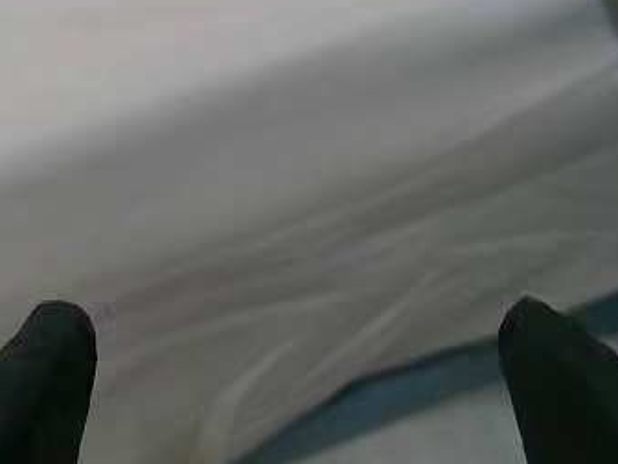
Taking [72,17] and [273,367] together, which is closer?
[72,17]

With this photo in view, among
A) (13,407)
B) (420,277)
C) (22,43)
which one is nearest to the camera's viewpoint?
(13,407)

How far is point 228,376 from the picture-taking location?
0.26 meters

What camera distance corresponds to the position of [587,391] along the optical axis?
0.09 metres

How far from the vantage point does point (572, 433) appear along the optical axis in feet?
0.28

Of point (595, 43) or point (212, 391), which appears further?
point (212, 391)

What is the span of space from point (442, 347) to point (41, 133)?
0.19 meters

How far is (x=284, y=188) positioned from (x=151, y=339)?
64mm

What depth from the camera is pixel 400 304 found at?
10.21 inches

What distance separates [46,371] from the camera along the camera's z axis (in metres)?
0.09

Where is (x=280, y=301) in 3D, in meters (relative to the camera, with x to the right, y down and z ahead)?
(-0.009, 0.021, 0.229)

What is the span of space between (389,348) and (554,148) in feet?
0.34

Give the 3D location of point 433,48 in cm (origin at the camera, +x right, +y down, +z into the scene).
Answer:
(3.0, -4.4, 18.4)

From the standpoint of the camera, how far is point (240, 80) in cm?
17.6

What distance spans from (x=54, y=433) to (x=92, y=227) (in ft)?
0.34

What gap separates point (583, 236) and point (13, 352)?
0.22 metres

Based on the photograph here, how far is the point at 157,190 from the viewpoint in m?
0.18

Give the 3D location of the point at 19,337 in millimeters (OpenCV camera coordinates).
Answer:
(-37, 13, 92)

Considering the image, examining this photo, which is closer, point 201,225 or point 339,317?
point 201,225

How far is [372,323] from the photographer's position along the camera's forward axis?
0.862 ft

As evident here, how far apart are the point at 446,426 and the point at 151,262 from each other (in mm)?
471

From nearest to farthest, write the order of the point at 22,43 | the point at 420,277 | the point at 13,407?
the point at 13,407 < the point at 22,43 < the point at 420,277

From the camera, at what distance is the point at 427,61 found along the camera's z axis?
0.607ft
